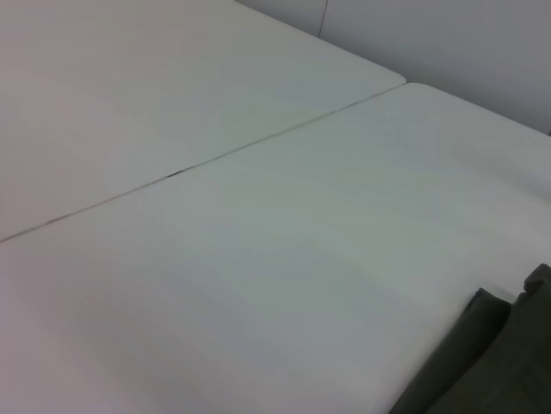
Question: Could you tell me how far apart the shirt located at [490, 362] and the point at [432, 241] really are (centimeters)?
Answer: 12.6 centimeters

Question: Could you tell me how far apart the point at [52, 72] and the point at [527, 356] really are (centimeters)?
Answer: 51.1 centimeters

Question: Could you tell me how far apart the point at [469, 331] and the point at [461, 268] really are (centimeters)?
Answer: 7.5 centimeters

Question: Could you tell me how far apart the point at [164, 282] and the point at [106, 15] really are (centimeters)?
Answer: 54.5 centimeters

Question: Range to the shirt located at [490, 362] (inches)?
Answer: 12.9 inches

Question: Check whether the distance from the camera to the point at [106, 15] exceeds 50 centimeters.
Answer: yes

